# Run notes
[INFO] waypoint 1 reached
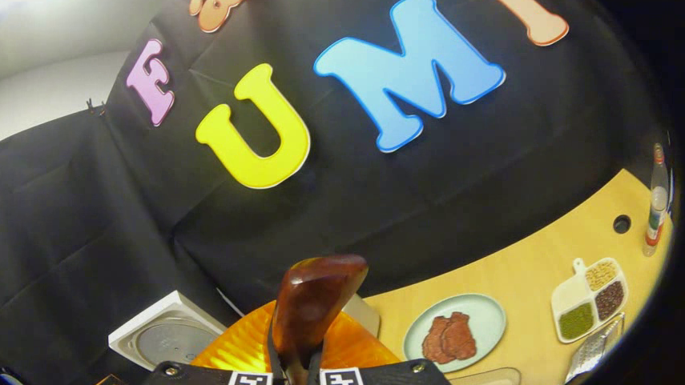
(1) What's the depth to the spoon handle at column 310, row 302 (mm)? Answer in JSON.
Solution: {"result_mm": 74}
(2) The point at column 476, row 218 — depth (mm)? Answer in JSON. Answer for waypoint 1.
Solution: {"result_mm": 538}
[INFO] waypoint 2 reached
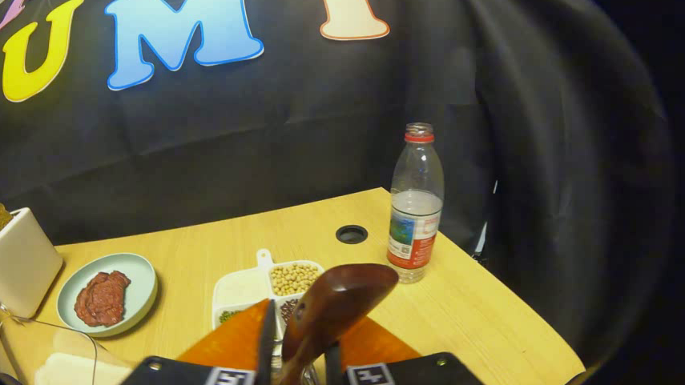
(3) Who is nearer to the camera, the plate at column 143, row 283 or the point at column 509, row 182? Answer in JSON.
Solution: {"result": "plate at column 143, row 283"}
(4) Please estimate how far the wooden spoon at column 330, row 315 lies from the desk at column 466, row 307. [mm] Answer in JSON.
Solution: {"result_mm": 266}
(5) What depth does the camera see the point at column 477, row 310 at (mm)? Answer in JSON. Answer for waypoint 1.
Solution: {"result_mm": 413}
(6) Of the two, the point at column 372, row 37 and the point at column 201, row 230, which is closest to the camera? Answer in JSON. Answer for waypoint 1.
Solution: {"result": "point at column 372, row 37"}
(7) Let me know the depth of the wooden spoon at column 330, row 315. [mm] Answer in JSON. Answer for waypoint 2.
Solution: {"result_mm": 75}
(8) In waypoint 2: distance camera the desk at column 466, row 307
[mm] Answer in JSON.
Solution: {"result_mm": 257}
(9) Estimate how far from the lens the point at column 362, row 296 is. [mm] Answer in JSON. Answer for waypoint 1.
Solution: {"result_mm": 710}
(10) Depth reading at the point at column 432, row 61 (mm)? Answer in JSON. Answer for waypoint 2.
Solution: {"result_mm": 557}
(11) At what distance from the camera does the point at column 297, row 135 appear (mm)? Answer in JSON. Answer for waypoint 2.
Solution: {"result_mm": 507}
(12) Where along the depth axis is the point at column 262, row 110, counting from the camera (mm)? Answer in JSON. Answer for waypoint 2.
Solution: {"result_mm": 463}
